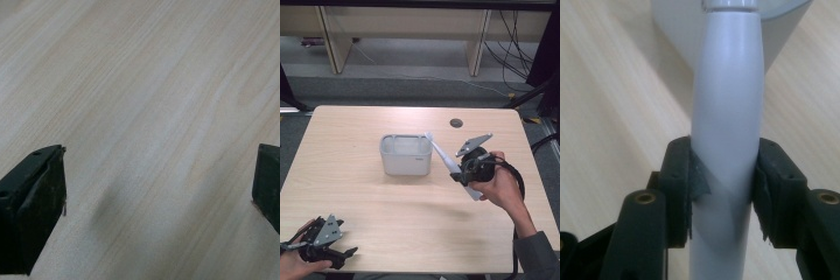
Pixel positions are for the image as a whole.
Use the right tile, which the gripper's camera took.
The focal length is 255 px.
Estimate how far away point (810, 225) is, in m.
0.066
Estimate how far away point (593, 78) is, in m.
0.257
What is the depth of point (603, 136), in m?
0.241
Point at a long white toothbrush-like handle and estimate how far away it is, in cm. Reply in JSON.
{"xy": [725, 117], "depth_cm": 8.3}
